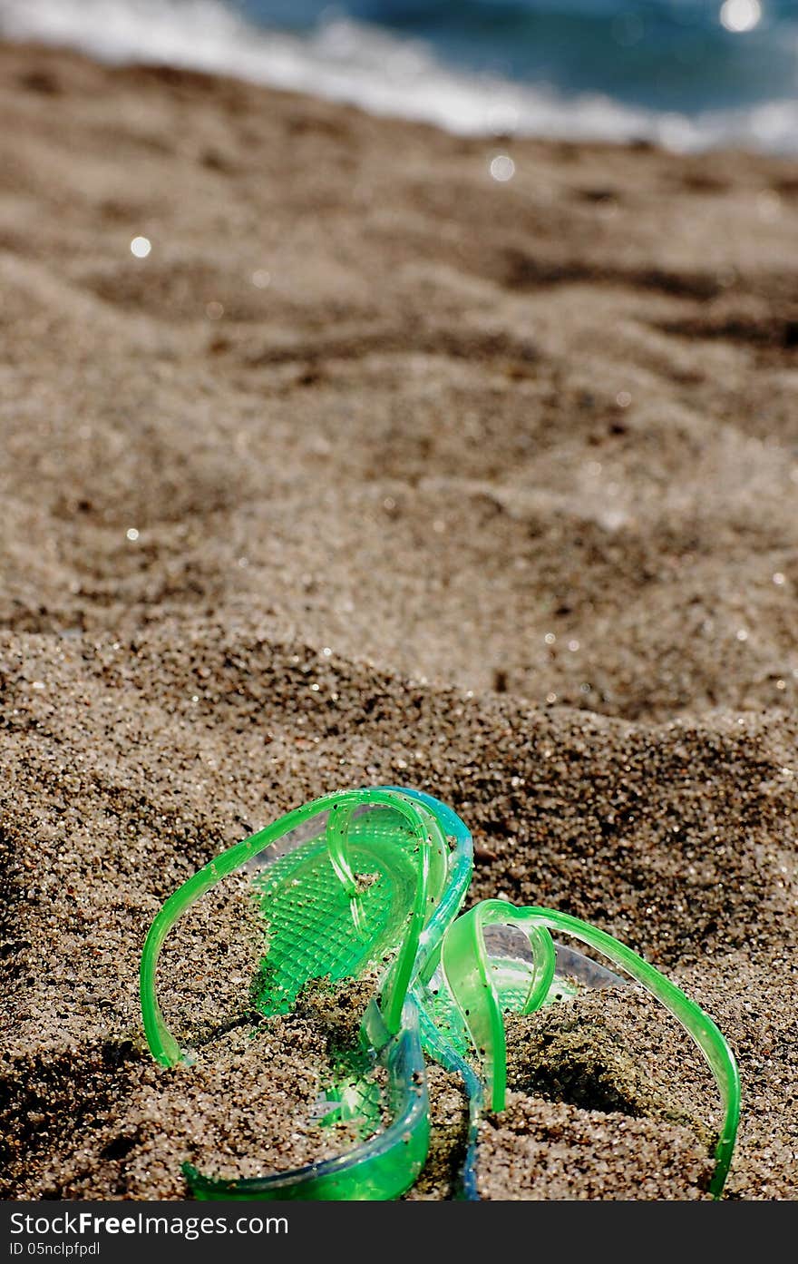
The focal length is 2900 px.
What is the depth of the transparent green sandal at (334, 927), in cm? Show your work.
Opposite edges: (331, 794), (331, 1201)
True size ≈ 13.9 cm
Size in the image = 1201 − 794 = 407 px
Depth = focal length × true size / size in the image = 2900 × 13.9 / 407 = 99.0 cm
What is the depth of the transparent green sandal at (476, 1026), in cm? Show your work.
Opposite edges: (425, 1050), (731, 1050)
True size ≈ 10.2 cm
Size in the image = 731 − 425 = 306 px
Depth = focal length × true size / size in the image = 2900 × 10.2 / 306 = 96.7 cm
